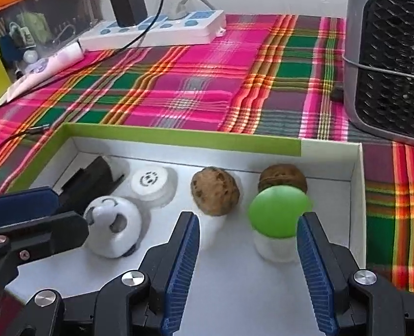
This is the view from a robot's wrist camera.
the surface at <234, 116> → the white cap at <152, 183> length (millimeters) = 104
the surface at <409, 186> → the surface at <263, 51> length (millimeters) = 244
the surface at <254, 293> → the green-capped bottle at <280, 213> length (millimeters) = 47
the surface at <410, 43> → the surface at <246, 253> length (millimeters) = 164
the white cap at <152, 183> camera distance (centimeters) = 20
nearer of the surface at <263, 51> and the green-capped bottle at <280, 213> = green-capped bottle at <280, 213>
